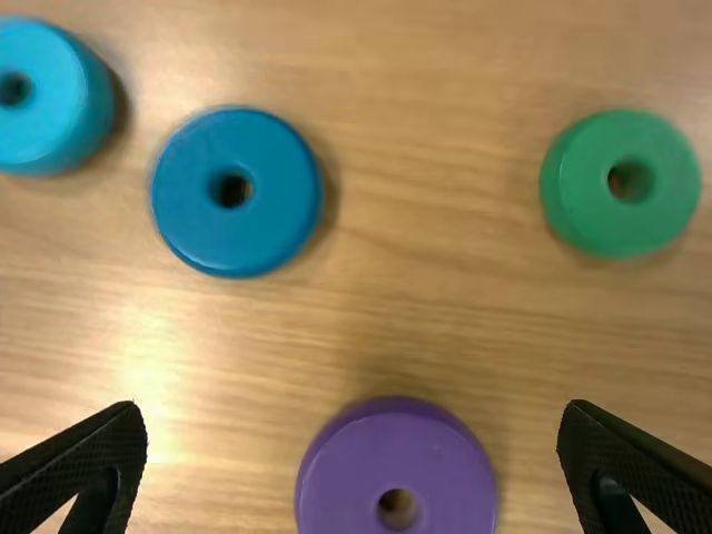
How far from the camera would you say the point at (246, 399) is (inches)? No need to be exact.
approximately 7 in
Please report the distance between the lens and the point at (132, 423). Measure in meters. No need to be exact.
approximately 0.09 m
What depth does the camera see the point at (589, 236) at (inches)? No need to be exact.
approximately 6 in
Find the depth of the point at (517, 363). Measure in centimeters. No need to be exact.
approximately 18 cm
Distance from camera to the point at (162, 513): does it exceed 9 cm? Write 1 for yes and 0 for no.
1
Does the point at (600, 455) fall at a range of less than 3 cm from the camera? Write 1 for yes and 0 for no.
0
